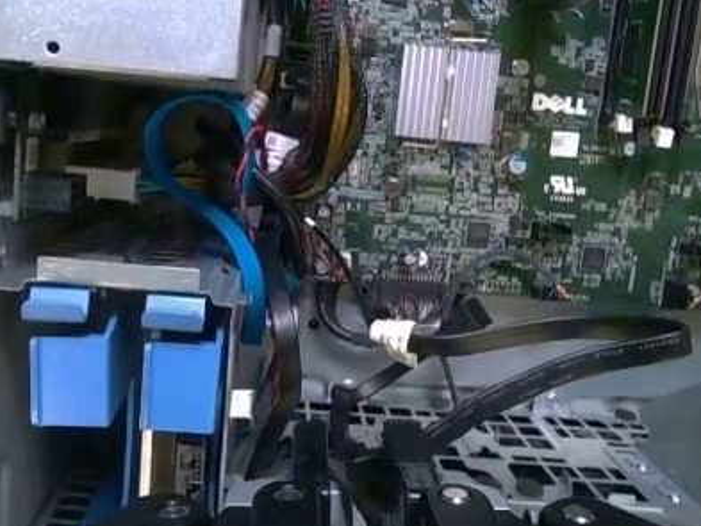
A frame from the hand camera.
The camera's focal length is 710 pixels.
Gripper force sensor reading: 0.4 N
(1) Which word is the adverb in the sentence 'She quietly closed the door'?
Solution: Quietly
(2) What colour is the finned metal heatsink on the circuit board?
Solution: The finned heatsink is silver.
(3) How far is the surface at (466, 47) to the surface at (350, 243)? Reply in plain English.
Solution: Best guess: 102 mm.
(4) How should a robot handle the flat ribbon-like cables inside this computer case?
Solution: Grip them gently by their connectors and avoid pulling or sharply bending them.
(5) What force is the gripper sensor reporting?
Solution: 0.4 N
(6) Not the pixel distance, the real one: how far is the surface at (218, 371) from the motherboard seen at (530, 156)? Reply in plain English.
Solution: Approximately 195 mm.
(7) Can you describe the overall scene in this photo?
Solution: The photo looks into an open computer case with a large circuit board at the upper right. Bundles of cables run through the middle, and plastic drive holders sit at the lower left. Dark gripper parts are visible along the bottom edge.
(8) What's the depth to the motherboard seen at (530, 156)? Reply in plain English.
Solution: About 331 mm from the camera.
